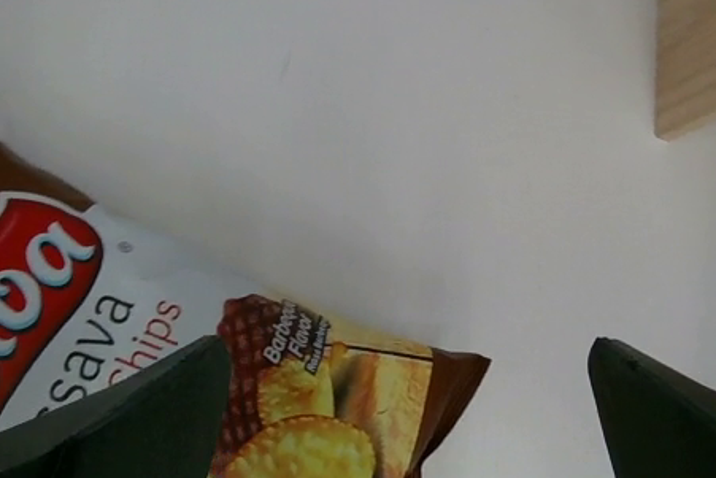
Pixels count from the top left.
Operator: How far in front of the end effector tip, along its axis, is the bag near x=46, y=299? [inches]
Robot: Roughly 2.6 in ahead of the tips.
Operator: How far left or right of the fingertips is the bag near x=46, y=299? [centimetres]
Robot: About 14.5 cm left.
